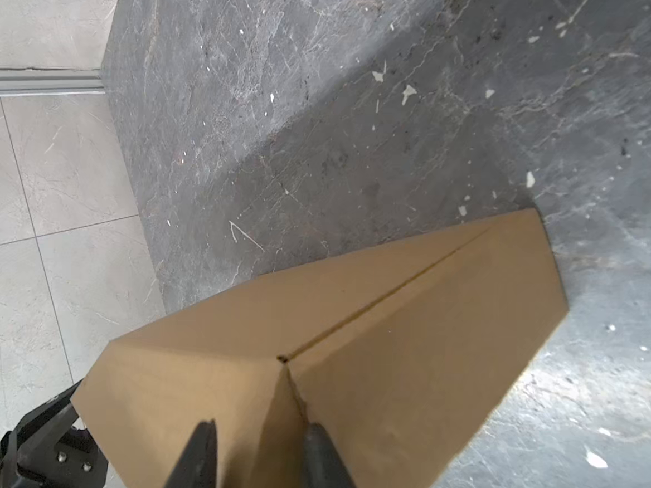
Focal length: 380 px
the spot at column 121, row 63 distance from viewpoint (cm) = 56.6
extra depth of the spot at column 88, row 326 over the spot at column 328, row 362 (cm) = 55.2
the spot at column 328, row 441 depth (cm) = 8.8
